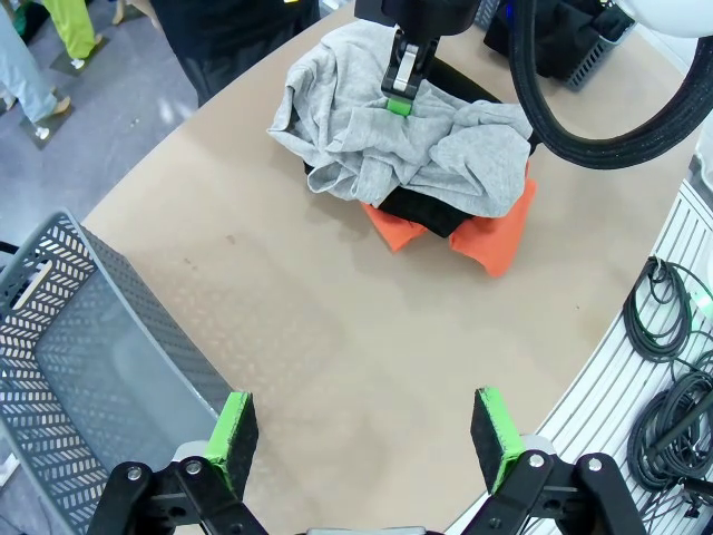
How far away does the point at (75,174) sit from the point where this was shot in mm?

The depth is 1472 millimeters.

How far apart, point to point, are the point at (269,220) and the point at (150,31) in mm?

About 1985 millimeters, straight-line.

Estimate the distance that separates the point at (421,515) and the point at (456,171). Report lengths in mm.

I'd say 356 millimeters.

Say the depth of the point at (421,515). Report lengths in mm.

Looks like 378 millimeters.

